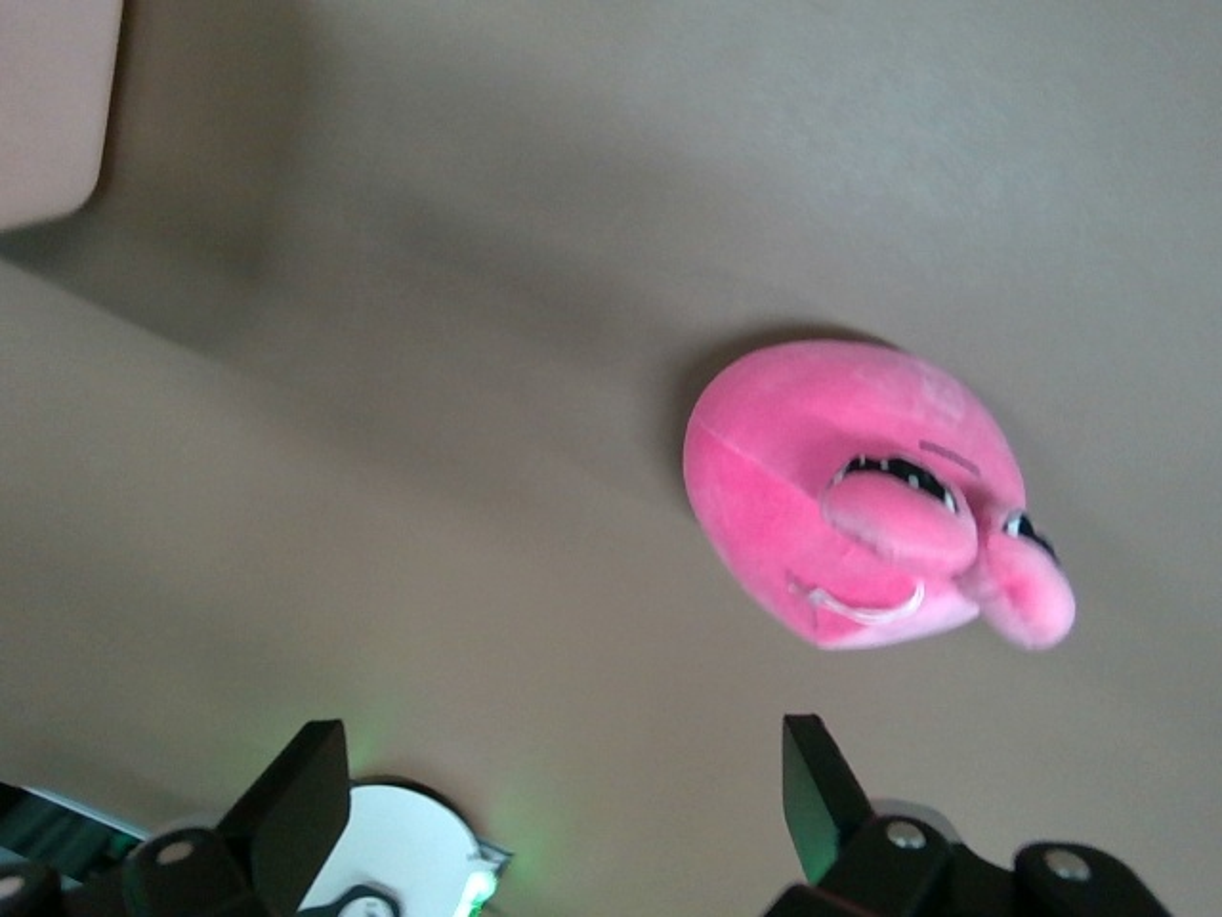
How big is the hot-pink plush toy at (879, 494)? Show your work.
Actual size ≈ 15.9 cm
Edge pixels: (690, 494), (1024, 494)
Size in pixels = 1024 - 690 = 334 px
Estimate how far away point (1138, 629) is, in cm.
47.9
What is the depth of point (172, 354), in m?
0.504
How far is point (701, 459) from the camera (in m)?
0.387
